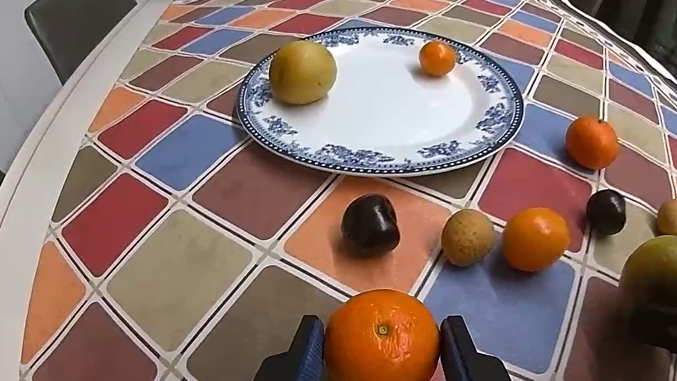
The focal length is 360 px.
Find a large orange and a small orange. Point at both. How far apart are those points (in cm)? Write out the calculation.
Large orange: pixel (382, 345), depth ~ 10.7 cm
Small orange: pixel (436, 58), depth ~ 26.8 cm
Difference in the image plane ~ 18.2 cm
Depth difference = 26.8 - 10.7 = 16.1 cm
Total distance = sqrt(difference in the image plane**2 + depth difference**2) = sqrt(18.2**2 + 16.1**2) = 24.3 cm
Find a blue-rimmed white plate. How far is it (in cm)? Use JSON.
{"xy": [385, 171], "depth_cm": 19.6}
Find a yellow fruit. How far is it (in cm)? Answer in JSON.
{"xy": [302, 71], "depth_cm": 22.3}
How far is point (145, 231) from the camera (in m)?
0.18
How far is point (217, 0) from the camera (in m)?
0.46
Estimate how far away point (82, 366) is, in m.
0.13
